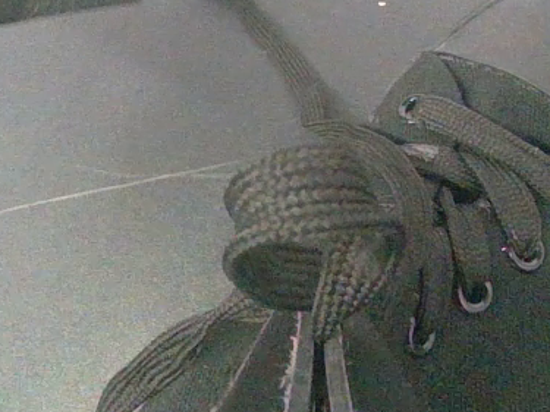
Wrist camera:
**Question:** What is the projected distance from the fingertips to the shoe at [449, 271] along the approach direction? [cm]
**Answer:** I'd say 2.1 centimetres.

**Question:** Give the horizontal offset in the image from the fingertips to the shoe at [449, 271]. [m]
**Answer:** I'd say 0.027 metres right.

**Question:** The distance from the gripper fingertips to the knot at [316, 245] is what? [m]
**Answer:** Around 0.019 metres to the knot at [316, 245].

